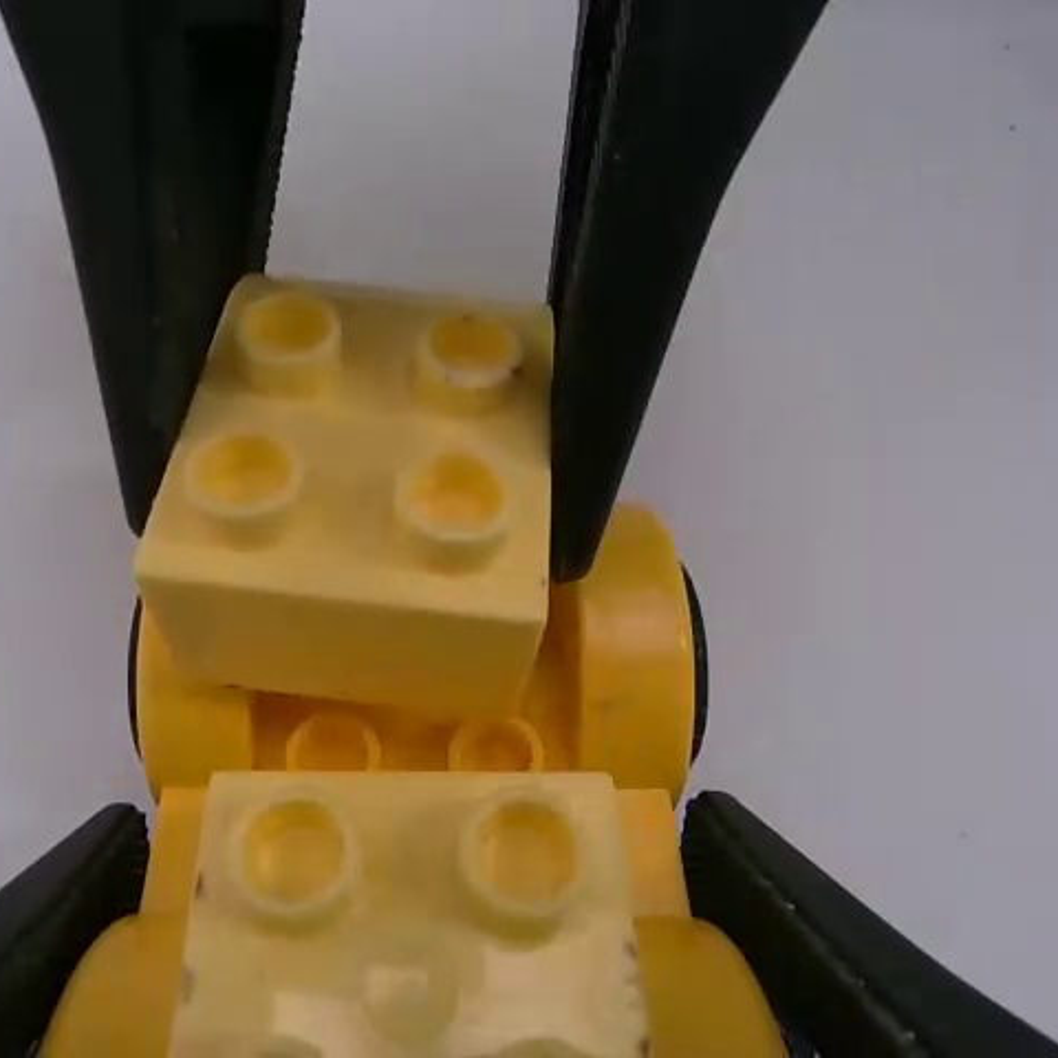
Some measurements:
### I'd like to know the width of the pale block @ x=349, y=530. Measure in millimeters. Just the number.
32

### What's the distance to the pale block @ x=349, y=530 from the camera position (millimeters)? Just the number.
69

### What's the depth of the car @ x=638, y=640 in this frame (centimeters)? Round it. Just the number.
8

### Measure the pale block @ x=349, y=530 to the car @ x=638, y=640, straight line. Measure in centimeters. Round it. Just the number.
3

